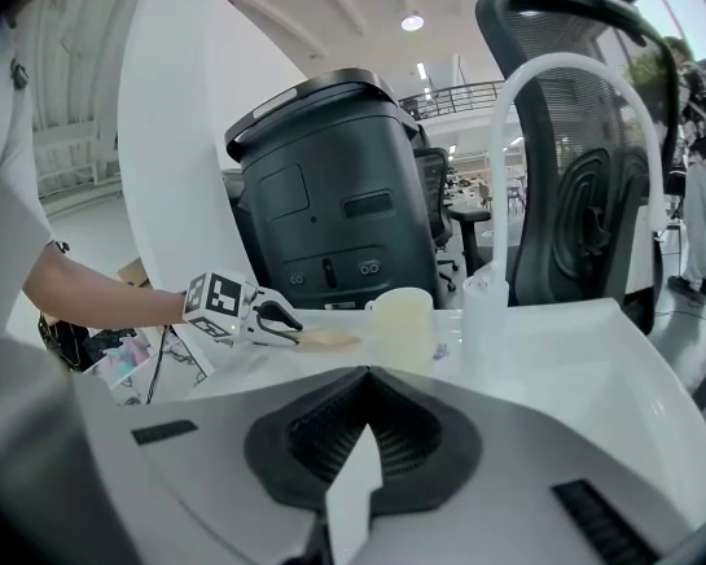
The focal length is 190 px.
[request] How far is the white arched faucet at pixel column 499, row 170 from me, looking through this camera?
A: 13.7 centimetres
B: 24.7 centimetres
C: 44.5 centimetres
[reply] A
[request] Is the spot at column 452, row 182 nearer to the point the photo was taken from than the spot at column 298, row 277?
A: No
B: Yes
[reply] A
[request] How far away from the viewer does the spot at column 424, row 230 sit?
A: 48.7 centimetres
B: 24.3 centimetres
C: 12.1 centimetres
D: 6.0 centimetres
[reply] A
[request] Does the camera see the spot at column 308, row 253 from a shorter distance than the spot at column 457, row 258?
A: Yes
B: No
[reply] A
[request] Between the spot at column 382, row 121 and the spot at column 443, row 108, which is nearer the lens?
A: the spot at column 382, row 121
B: the spot at column 443, row 108
[reply] A
[request] Report the point-to-point distance between the spot at column 308, row 253 and the white arched faucet at pixel column 499, row 170.
A: 81.0 centimetres
B: 47.7 centimetres
[reply] B
[request] How far from the spot at column 382, row 121 is the spot at column 457, row 258?
A: 390.2 centimetres
B: 246.9 centimetres
C: 156.3 centimetres
[reply] C
[request] How distant is the spot at column 424, row 230 from the spot at column 298, row 277?
A: 193.4 centimetres
B: 113.1 centimetres
C: 38.6 centimetres
D: 66.1 centimetres
[reply] C
